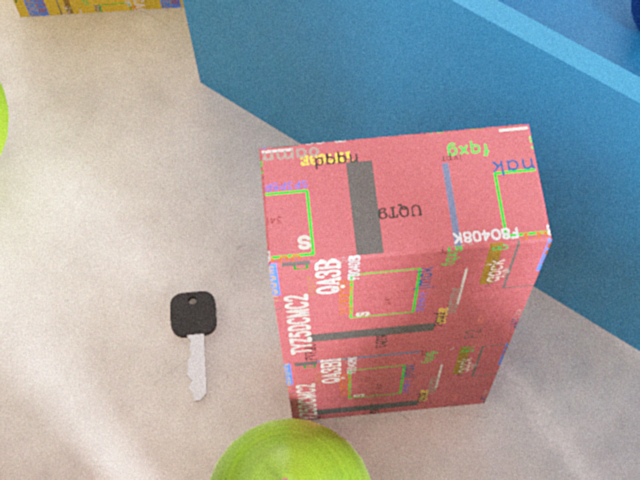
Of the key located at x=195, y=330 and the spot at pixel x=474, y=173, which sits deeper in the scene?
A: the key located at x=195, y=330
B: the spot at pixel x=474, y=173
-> A: the key located at x=195, y=330
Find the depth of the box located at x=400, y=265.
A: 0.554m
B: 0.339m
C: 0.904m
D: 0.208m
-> B: 0.339m
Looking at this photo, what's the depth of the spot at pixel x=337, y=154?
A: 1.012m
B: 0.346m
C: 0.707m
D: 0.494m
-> B: 0.346m
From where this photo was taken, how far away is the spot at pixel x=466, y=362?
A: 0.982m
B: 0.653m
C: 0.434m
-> C: 0.434m
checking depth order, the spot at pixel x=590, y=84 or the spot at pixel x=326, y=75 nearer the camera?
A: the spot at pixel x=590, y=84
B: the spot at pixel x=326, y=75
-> A: the spot at pixel x=590, y=84
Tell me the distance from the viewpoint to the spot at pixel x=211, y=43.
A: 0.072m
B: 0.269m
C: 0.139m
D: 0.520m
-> D: 0.520m
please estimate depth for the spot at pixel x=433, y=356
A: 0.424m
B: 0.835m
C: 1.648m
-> A: 0.424m
